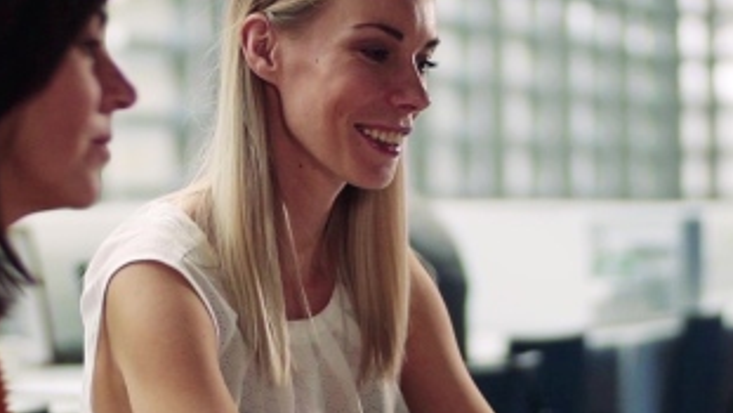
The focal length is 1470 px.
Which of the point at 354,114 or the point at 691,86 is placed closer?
the point at 354,114

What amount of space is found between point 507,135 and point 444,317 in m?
14.0

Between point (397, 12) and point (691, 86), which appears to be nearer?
point (397, 12)

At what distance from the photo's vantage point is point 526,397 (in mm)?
4138

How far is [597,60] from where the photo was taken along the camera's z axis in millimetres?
17218

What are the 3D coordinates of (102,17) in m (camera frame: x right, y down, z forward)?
(-0.15, -0.11, 0.86)

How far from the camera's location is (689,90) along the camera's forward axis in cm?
1847

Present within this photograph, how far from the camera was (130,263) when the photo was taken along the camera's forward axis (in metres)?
1.29

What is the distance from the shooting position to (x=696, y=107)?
18.3 metres

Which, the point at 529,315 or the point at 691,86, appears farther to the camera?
the point at 691,86

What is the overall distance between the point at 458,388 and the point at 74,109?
798 mm

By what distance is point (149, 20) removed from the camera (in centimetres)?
1022

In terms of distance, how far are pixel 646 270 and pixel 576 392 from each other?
174 cm

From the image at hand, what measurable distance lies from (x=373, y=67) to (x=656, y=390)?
4.00 m

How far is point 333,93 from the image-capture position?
144 cm

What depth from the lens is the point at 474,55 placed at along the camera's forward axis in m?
14.8

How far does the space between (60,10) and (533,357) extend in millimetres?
3700

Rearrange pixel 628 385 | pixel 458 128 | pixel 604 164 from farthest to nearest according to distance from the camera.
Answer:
pixel 604 164, pixel 458 128, pixel 628 385

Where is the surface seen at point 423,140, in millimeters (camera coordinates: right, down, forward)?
(503, -586, 13103)

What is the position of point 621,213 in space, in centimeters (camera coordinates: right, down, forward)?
(105, 3, 611)

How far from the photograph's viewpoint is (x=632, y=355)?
517 centimetres

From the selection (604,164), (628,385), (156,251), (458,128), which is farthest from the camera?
(604,164)

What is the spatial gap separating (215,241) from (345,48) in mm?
231
